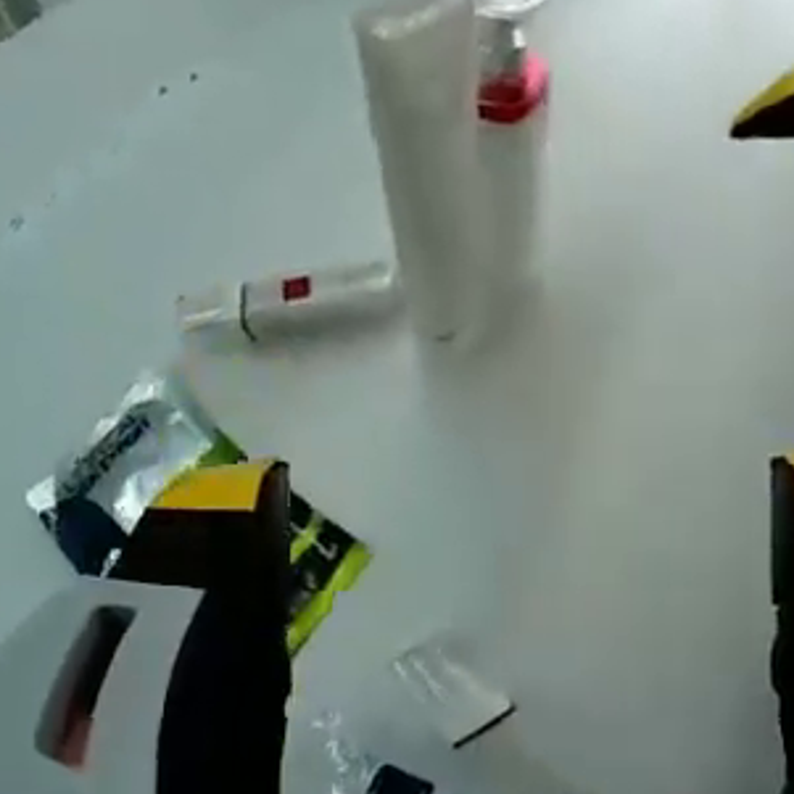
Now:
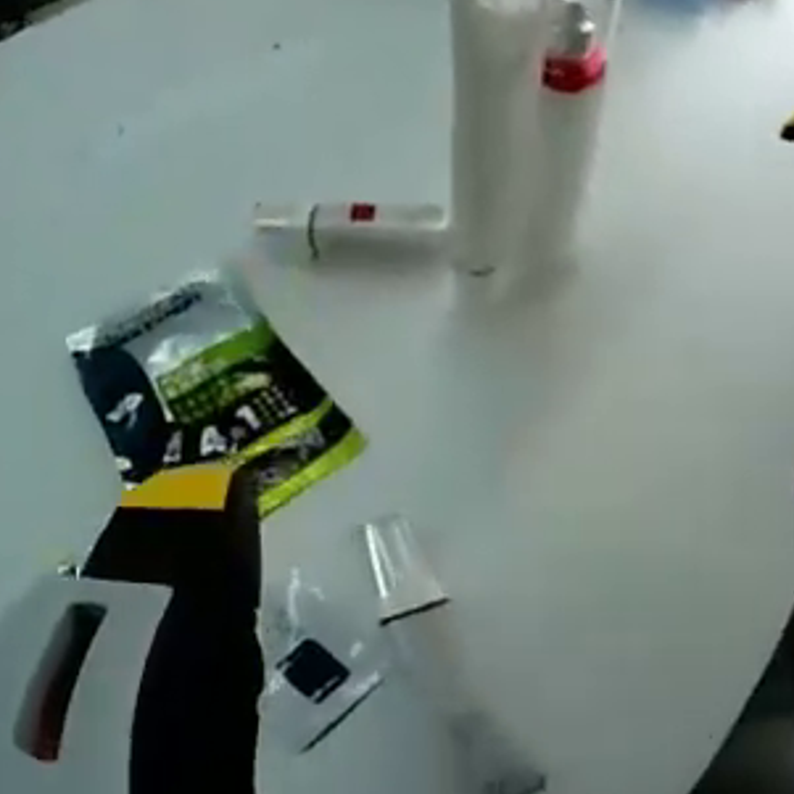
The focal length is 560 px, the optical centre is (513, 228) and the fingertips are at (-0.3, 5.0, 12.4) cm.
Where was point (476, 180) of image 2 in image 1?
[421, 238]
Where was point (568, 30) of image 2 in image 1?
[499, 49]
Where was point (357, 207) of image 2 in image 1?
[289, 282]
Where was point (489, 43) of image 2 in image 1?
[413, 85]
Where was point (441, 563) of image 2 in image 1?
[485, 668]
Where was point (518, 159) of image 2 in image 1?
[465, 208]
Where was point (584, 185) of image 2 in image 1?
[539, 216]
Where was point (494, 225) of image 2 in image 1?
[452, 286]
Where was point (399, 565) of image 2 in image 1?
[454, 688]
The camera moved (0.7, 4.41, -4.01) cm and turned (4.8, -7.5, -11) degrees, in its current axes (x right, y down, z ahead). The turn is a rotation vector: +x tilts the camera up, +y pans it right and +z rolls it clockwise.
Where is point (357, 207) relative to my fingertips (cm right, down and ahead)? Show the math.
In image 1: (289, 282)
Lens distortion: small
Corrected for the turn = (289, 282) rotated by (-4.8, 7.5, 11) degrees = (358, 291)
Parallax in y = 291 − 207 = 84 px
Pixels from centre = 291 − 228 = 63 px
Depth = (focal length × move down − pixels from centre × move ahead) / parallax = (560 × 4.41 − 63 × (-4.01)) / 84 = (2469.6 − (-252.63)) / 84 = 2722.23 / 84 = 32.4 cm
Right of the camera ≈ -9.3 cm
Down from the camera ≈ -1.3 cm
From the fingertips = (right, down, depth) − fingertips = (-9.3, -1.3, 32.4) − (-0.3, 5.0, 12.4) = (-9.0, -6.3, 20.0) cm
Between the fingers? no
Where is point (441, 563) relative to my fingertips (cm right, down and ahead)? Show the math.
In image 1: (485, 668)
Lens distortion: too large to triangulate
Estimated depth ≈ 20.1 cm
Right of the camera ≈ -3.0 cm
Down from the camera ≈ 13.9 cm
From the fingertips = (right, down, depth) − fingertips = (-3.0, 13.9, 20.1) − (-0.3, 5.0, 12.4) = (-2.7, 8.9, 7.7) cm
Between the fingers? no
